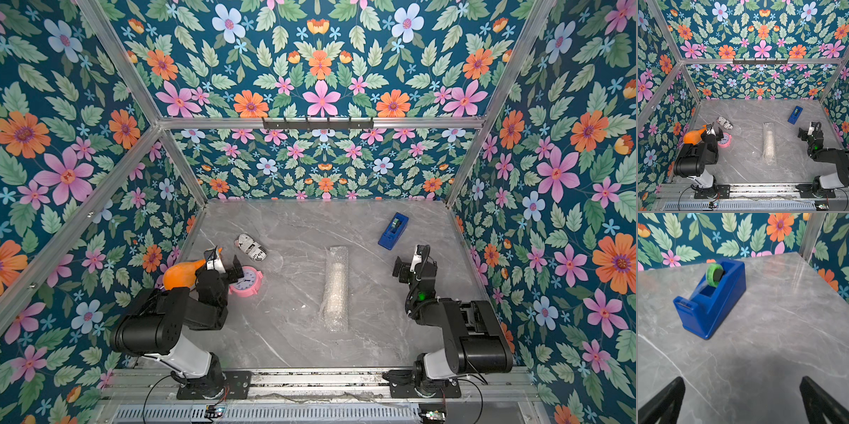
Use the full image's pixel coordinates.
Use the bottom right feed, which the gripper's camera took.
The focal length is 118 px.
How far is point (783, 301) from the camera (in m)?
0.260
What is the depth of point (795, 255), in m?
0.402
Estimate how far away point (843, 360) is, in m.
0.176
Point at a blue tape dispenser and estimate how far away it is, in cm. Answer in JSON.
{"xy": [711, 300], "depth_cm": 20.0}
